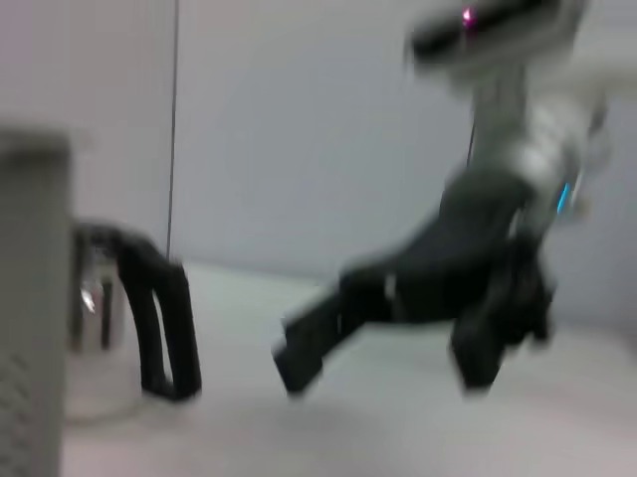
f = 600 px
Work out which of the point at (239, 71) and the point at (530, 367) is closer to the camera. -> The point at (530, 367)
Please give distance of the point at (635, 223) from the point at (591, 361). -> 17.0 cm
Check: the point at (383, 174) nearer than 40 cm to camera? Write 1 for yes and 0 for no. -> 0
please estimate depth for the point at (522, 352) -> 69.2 cm
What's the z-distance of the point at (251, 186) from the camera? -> 81.7 cm
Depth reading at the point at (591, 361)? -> 69.5 cm
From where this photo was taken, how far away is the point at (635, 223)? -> 71.6 cm
